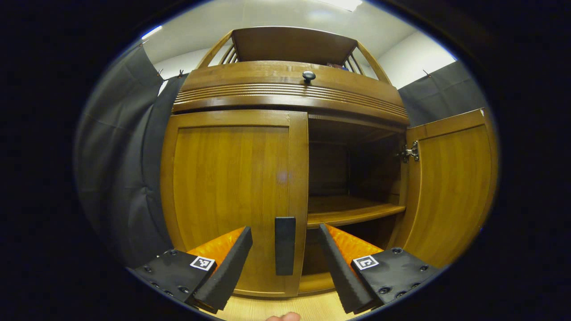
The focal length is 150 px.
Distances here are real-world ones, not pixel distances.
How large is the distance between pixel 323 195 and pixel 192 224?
494 millimetres

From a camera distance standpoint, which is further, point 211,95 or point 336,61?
point 336,61

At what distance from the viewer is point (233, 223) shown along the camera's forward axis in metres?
0.213

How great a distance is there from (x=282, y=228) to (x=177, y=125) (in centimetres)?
27.9

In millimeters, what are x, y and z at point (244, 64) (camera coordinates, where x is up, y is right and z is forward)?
(264, -94, 250)

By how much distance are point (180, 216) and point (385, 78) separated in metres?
0.670

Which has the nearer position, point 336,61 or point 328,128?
point 328,128

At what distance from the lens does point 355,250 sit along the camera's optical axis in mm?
83

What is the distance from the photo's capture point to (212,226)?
20.8 cm

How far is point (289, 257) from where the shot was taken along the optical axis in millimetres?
183

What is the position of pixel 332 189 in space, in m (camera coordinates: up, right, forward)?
(-0.132, 0.212, 0.597)

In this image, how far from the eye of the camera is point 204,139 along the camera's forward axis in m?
0.217

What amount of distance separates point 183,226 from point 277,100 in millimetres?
328

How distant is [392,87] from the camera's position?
267 millimetres

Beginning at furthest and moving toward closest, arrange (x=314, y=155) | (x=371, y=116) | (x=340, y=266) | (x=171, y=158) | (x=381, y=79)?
(x=314, y=155) → (x=381, y=79) → (x=371, y=116) → (x=171, y=158) → (x=340, y=266)

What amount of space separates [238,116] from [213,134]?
5.6cm

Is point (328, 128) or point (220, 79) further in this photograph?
point (328, 128)

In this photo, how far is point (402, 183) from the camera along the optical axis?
0.897 ft

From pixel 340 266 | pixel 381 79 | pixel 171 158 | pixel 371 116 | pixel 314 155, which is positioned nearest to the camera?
pixel 340 266

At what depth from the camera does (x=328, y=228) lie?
136mm

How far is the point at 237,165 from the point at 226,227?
125 mm

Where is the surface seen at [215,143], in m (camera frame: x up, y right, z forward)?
(0.038, -0.117, 0.219)

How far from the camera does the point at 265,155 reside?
0.227m
